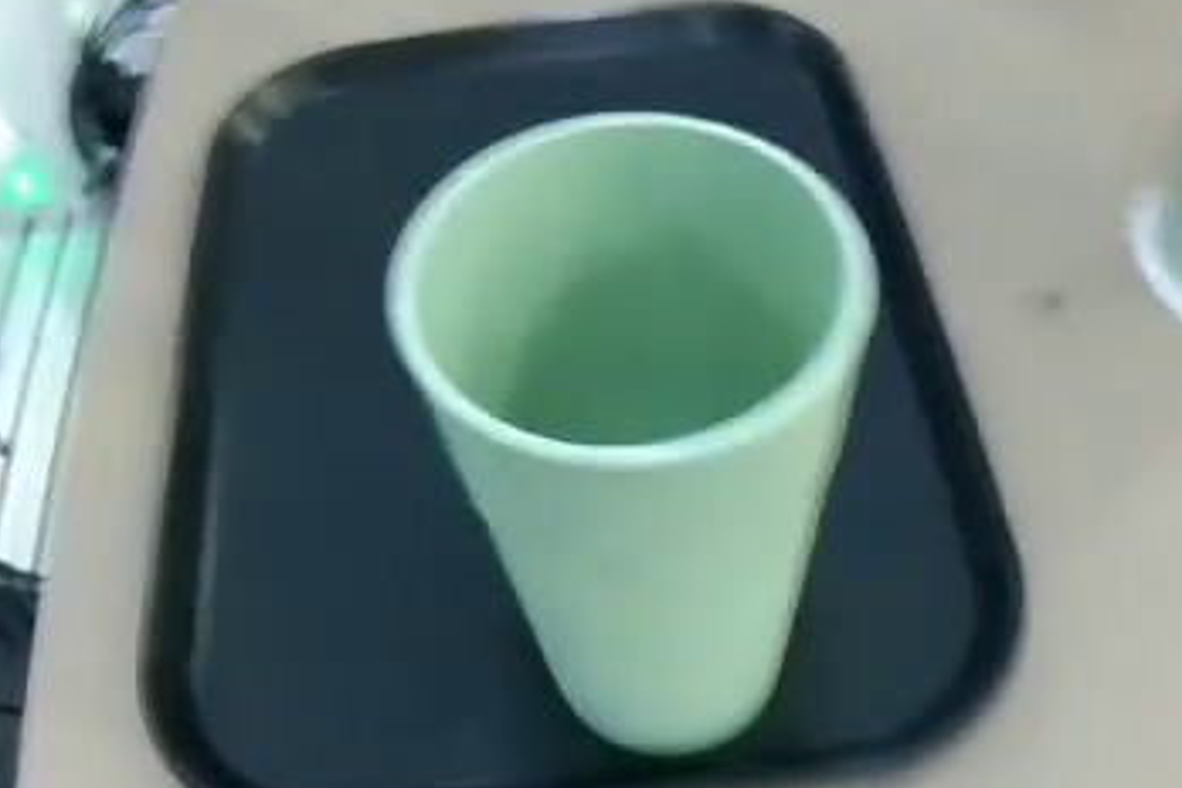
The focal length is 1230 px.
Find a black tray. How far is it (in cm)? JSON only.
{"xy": [337, 667], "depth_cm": 35.4}
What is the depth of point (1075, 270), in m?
0.43
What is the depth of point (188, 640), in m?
0.36
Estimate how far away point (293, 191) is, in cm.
46.1
